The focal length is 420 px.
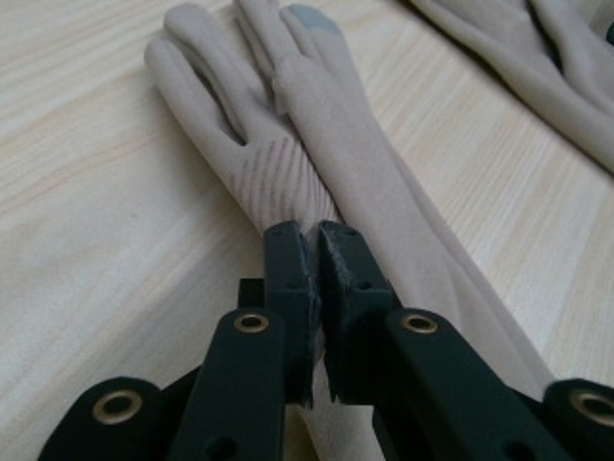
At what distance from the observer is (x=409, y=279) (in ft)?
0.389

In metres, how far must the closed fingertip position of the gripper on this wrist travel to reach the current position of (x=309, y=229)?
0.008

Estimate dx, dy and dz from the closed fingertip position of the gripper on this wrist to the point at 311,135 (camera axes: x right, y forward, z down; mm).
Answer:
(1, 14, -37)

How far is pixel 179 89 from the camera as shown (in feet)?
0.451

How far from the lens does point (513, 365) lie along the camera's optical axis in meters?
0.126

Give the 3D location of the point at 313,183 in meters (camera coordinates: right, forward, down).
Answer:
(0.002, 0.123, -0.014)

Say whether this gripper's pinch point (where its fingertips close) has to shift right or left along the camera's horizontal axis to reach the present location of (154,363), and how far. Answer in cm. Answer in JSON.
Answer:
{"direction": "left", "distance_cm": 4.3}

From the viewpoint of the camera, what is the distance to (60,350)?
10.9 centimetres

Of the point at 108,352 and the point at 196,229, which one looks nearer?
the point at 108,352

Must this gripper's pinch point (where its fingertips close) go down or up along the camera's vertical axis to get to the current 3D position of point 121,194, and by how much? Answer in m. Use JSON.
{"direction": "up", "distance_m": 0.019}

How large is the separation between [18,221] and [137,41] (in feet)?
0.300

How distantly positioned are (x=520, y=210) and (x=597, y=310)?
47mm

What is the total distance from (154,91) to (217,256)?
7.3 cm

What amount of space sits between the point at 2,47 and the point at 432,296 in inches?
6.95

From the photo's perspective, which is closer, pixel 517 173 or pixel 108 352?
pixel 108 352

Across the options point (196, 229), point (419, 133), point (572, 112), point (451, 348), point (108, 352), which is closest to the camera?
point (451, 348)

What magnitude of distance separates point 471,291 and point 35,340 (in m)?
0.131

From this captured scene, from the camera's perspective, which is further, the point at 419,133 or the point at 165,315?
the point at 419,133

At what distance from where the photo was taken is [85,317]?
0.375 feet

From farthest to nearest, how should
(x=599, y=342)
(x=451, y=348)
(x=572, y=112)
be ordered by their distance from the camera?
(x=572, y=112) > (x=599, y=342) > (x=451, y=348)

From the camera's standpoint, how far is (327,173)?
12.5 cm

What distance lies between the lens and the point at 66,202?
5.02 inches

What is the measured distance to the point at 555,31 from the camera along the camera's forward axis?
229 millimetres

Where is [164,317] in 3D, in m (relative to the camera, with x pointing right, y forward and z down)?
(-0.043, 0.121, 0.026)

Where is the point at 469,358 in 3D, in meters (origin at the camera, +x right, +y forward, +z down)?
(0.024, 0.064, 0.019)

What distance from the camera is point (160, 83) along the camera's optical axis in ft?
0.473

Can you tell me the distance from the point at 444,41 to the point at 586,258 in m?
0.130
